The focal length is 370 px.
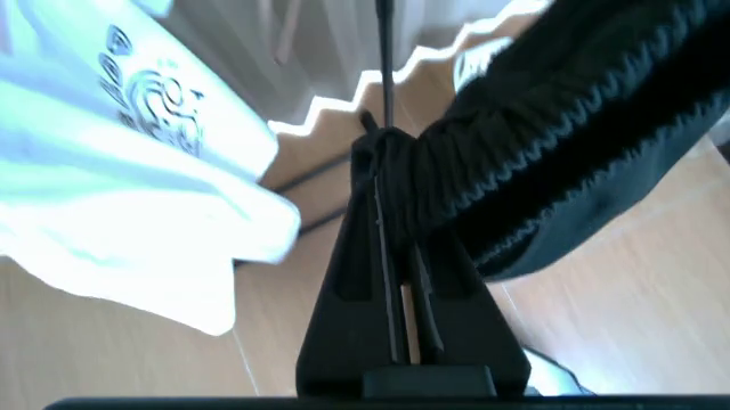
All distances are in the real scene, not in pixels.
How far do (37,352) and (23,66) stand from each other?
4.395 feet

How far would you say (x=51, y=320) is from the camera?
122.7 cm

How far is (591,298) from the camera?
1.12 m

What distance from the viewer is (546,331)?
1110mm

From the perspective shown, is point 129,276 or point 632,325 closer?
point 129,276

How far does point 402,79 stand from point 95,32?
1.03 m

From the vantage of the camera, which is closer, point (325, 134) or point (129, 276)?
point (129, 276)

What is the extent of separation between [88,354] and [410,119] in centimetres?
131.2

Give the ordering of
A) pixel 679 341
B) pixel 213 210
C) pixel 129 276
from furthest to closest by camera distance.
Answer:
pixel 679 341 > pixel 213 210 > pixel 129 276

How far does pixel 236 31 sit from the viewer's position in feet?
2.47

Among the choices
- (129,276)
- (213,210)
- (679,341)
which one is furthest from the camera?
(679,341)

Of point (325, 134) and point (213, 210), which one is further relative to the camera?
point (325, 134)

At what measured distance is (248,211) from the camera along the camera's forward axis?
63.5 centimetres

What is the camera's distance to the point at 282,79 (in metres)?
1.00

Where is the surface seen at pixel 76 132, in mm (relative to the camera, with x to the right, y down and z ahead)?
(-237, -61, 308)

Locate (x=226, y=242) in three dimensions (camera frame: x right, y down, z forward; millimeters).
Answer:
(-162, 44, 446)

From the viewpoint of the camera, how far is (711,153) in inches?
47.07

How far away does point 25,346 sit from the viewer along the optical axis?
47.77 inches

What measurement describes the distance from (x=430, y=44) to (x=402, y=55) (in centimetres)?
11.7

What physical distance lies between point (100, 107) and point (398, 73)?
1075 mm

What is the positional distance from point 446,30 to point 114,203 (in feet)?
3.88

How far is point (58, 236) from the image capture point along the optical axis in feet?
0.86

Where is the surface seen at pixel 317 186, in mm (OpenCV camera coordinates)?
(-147, -64, 1253)
